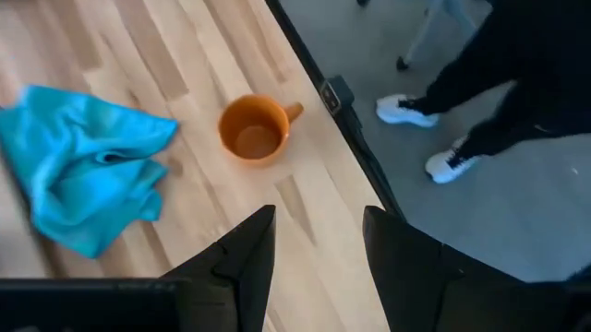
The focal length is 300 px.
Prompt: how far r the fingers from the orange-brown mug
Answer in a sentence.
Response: It's 0.365 metres.

